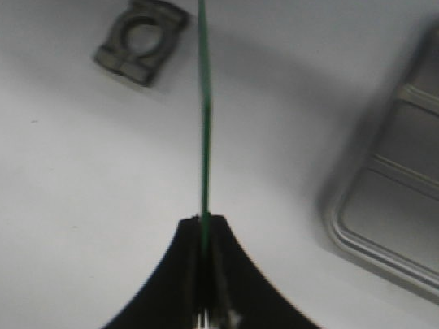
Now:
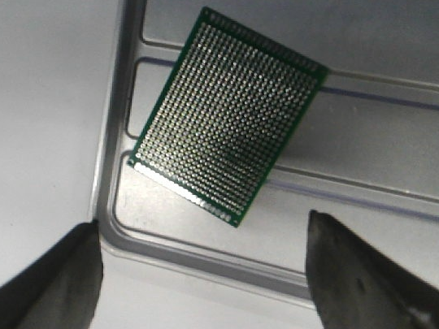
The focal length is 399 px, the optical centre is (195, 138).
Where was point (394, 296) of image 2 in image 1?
on the gripper
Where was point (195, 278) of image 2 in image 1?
[399, 292]
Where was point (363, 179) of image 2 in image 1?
out of view
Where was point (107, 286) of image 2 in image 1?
[311, 280]
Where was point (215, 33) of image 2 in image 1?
out of view
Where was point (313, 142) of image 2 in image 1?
out of view
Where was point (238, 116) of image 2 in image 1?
out of view
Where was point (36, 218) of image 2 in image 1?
[258, 202]
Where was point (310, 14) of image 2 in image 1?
out of view
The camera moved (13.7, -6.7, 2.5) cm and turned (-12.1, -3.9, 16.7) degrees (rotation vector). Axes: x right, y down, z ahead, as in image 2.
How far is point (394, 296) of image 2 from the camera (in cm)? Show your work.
In image 1: it moves with the camera, so can't triangulate
Depth: about 7.3 cm
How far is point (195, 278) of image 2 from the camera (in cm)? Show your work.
In image 1: (399, 292)
Lens distortion: small
Corrected for the turn = (399, 292) rotated by (12.1, 3.9, -16.7) degrees = (449, 139)
Disparity in x = 449 - 195 = 254 px
Pixels from centre = 449 - 195 = 254 px
Depth = (focal length * move right - pixels from centre * move ahead) / disparity = (399 * 13.7 - 254 * 2.5) / 254 = (5466.3 - 635) / 254 = 4831.3 / 254 = 19.0 cm
